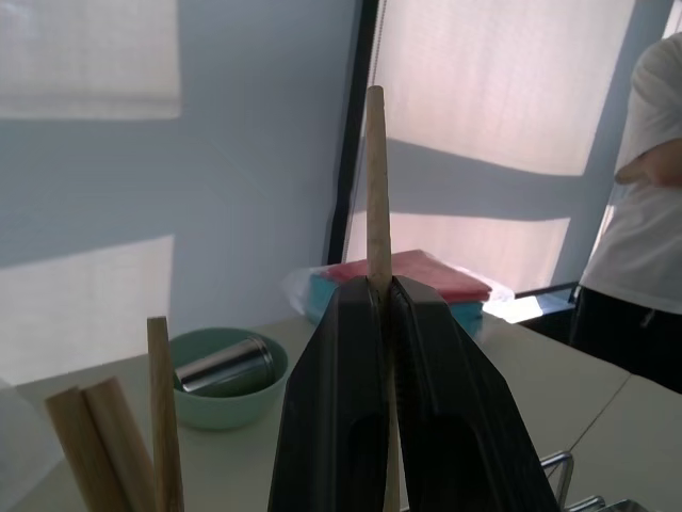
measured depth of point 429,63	37 inches
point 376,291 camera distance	4 inches
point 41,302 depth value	23 inches
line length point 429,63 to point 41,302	34 inches
